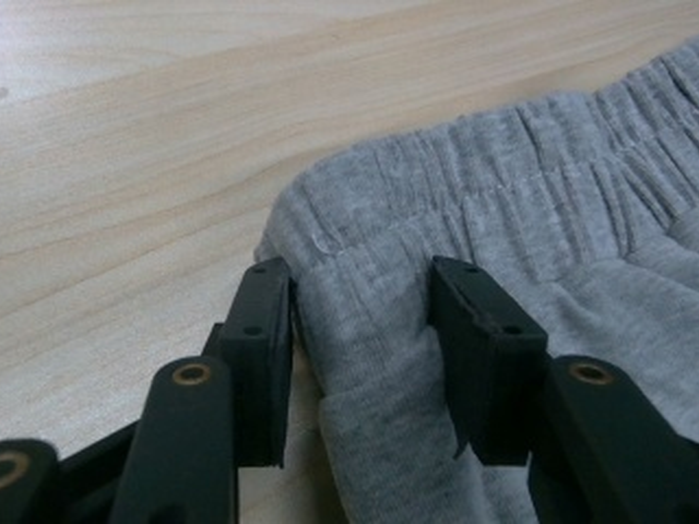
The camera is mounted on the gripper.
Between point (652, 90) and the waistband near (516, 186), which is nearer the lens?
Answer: The waistband near (516, 186).
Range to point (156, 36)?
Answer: 14.9 cm.
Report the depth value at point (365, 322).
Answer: 10.2 cm.
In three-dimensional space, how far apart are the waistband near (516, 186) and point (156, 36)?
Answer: 13.0 cm.
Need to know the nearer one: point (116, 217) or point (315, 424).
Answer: Point (315, 424).
